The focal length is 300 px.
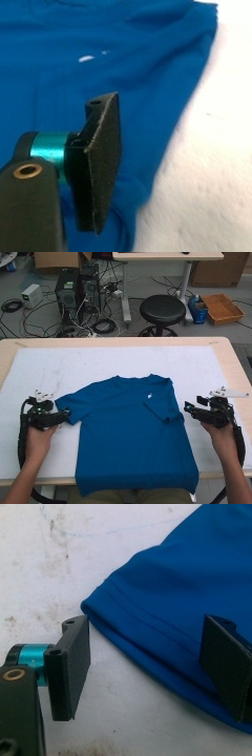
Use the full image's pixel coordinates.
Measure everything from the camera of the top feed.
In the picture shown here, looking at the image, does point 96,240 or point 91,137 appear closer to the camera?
point 91,137

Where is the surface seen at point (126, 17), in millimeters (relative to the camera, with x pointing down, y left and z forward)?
(-86, -1, 238)

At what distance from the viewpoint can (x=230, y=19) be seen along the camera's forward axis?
22.0 centimetres

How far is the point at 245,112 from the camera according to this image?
168mm

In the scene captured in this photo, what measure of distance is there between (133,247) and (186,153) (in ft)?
0.182

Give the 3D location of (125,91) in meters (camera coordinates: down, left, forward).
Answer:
(-0.022, 0.000, 0.196)

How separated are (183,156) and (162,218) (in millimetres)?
35

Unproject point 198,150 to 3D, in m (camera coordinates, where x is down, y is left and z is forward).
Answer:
(0.013, -0.040, 0.162)

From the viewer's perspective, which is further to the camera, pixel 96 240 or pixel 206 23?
pixel 206 23

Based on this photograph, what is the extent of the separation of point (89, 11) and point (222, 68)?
0.418 ft

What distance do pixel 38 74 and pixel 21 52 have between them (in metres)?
0.036

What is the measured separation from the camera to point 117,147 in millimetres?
113

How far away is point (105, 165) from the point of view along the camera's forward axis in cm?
9.4

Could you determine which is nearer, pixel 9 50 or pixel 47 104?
pixel 47 104

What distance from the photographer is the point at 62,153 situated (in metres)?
0.085

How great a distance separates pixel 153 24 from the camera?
22.7 cm

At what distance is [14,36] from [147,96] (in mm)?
142

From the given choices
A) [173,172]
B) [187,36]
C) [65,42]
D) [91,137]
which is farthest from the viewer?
[65,42]

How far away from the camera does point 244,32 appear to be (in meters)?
0.209

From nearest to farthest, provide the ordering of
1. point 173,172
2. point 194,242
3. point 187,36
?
1. point 194,242
2. point 173,172
3. point 187,36

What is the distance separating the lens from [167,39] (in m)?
0.206

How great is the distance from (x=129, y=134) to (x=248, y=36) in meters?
0.114

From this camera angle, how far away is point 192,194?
0.148 metres
